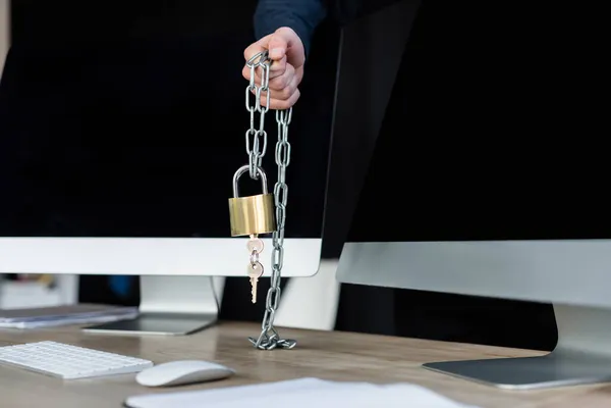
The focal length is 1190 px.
<question>What's the depth of the computer mouse located at x=182, y=373 in this frame?</question>
<answer>Around 3.8ft.</answer>
<question>what is distance of the monitor stand located at x=170, y=307 to the camera</question>
<answer>Around 6.0ft.</answer>
<question>Is the gold padlock located at x=252, y=208 located more distant from the camera compared to the surface at x=157, y=254? (Y/N)</question>
<answer>N.</answer>
